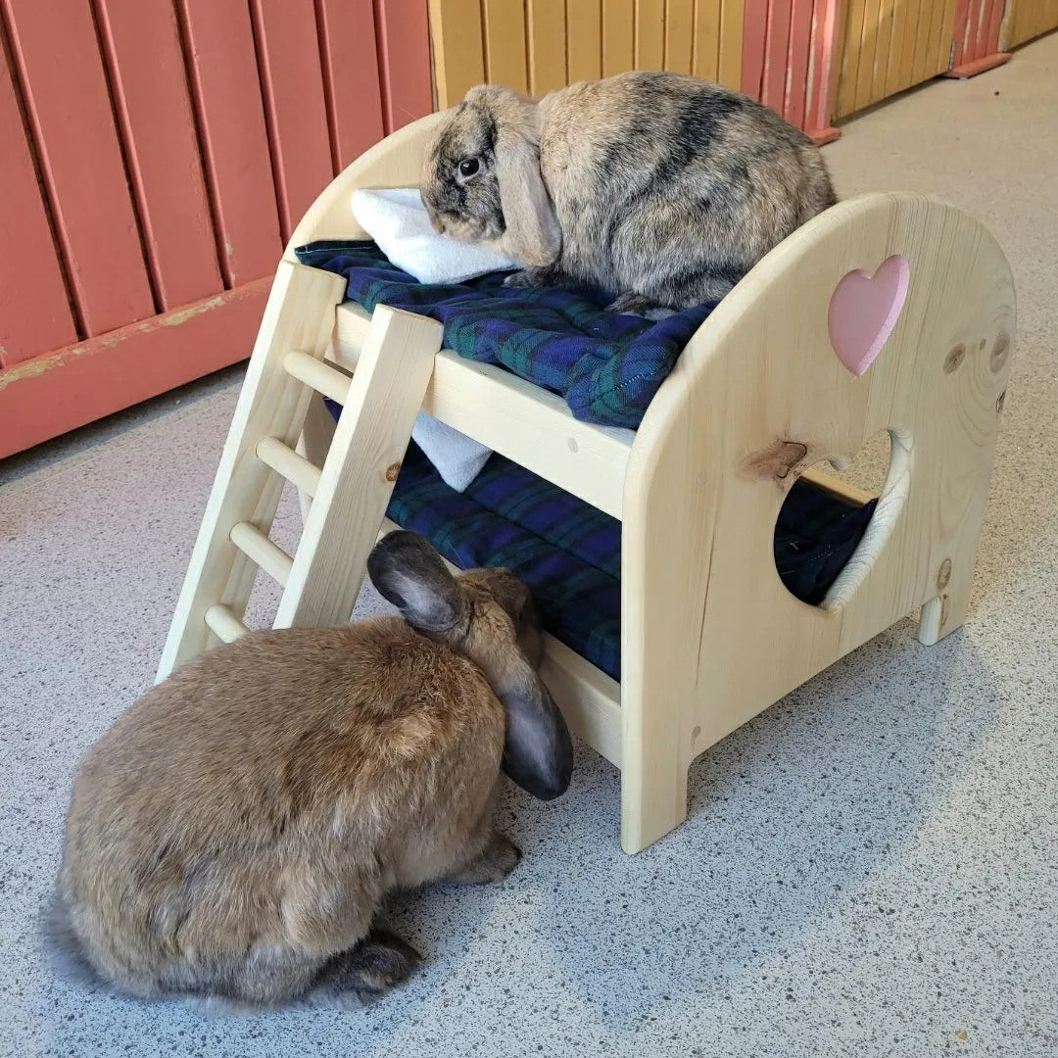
The pink heart cutout — depth?

Around 40.5in.

What's the distance from my viewpoint to the wooden frame?

Maybe 39.1in.

The pink heart cutout seen at (867,312) and the spot at (858,763): distance?

About 12.6in, straight-line.

